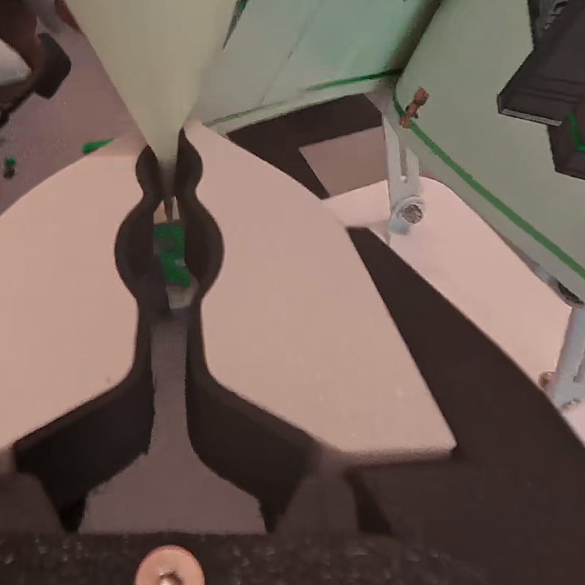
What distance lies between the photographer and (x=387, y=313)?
8.7 centimetres

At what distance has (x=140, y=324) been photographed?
79mm

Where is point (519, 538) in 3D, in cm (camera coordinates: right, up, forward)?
(2.0, -2.2, 6.8)

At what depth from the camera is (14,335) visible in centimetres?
7.4

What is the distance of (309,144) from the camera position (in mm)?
497

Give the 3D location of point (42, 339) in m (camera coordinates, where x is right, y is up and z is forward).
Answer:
(-0.033, -0.006, 0.074)

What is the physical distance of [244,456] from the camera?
0.08m

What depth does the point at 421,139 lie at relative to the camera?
0.22m

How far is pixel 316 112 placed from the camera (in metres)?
0.53

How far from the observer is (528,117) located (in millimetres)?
188

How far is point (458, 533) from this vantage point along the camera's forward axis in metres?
0.07

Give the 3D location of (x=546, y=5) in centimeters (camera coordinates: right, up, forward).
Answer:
(7.2, 8.6, 17.9)
